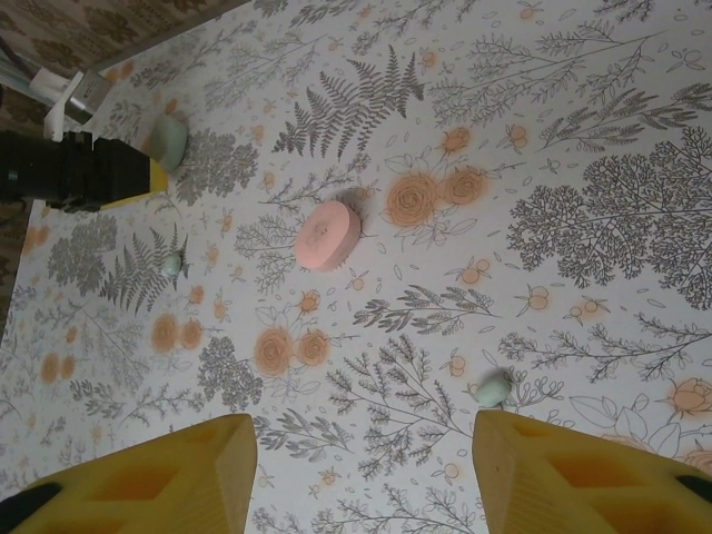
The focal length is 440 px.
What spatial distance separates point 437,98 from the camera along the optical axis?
1.138 feet

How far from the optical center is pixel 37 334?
0.574 metres

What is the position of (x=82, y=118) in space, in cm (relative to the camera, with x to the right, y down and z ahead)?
(-26.2, -14.1, 40.8)

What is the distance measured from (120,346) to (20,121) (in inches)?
19.76

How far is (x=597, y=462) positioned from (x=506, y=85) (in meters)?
0.308

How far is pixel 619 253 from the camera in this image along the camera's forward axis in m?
0.261

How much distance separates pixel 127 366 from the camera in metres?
0.467

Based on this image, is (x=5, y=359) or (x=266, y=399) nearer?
(x=266, y=399)

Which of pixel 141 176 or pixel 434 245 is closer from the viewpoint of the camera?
pixel 434 245

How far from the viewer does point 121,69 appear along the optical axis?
61.2cm

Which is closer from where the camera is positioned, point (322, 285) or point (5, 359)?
point (322, 285)

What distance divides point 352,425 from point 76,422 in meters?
0.364

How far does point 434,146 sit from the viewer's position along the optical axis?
339 millimetres

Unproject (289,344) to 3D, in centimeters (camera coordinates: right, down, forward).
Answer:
(-5.9, 6.6, 36.7)

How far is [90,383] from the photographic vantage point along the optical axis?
0.493m

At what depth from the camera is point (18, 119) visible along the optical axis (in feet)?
2.336

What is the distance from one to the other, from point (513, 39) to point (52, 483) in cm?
36.9

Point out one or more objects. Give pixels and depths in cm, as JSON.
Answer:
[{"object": "pink oval case", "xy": [327, 235], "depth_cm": 33.9}]
